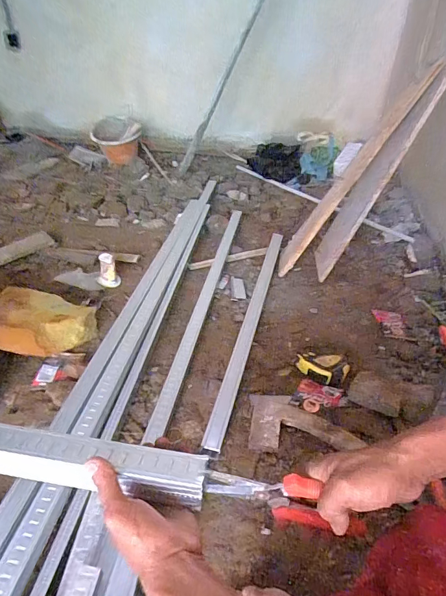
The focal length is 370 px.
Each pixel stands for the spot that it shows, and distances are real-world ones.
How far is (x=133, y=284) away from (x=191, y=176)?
2.398 feet

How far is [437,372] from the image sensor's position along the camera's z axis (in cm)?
84.5

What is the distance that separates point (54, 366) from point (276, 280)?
659 millimetres

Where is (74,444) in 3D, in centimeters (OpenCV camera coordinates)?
(-15.0, 14.8, 37.0)

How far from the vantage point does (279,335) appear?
95.0 cm

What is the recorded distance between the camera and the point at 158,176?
5.564 ft

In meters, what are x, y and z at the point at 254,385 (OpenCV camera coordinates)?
(0.070, 0.193, 0.812)

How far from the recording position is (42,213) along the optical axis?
148.0cm

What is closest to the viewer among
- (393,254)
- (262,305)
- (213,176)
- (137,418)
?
(137,418)

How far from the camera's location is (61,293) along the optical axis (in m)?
1.02

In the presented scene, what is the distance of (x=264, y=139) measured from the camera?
1945 millimetres

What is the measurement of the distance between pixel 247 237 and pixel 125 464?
42.61 inches

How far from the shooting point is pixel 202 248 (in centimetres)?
123.7

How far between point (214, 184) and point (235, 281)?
671 mm

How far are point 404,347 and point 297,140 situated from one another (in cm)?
134.4

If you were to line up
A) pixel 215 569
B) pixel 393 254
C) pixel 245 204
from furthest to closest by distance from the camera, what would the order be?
pixel 245 204 > pixel 393 254 > pixel 215 569

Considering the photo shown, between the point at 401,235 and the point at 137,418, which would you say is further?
the point at 401,235

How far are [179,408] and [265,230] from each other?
2.762 ft

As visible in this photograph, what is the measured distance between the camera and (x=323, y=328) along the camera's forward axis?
3.165 feet

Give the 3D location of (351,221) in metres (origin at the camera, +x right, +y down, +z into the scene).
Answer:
(0.404, -0.240, 1.157)

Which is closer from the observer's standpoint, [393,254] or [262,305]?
[262,305]

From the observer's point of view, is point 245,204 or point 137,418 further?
point 245,204

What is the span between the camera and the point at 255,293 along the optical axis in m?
1.05
